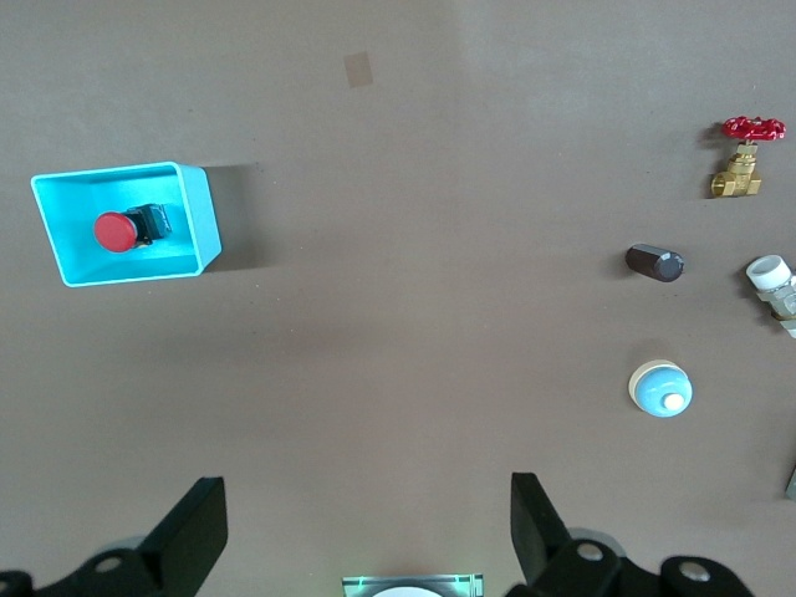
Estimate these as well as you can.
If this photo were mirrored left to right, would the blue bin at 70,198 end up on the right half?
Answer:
yes
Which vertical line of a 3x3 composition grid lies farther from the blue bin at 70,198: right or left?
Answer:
right
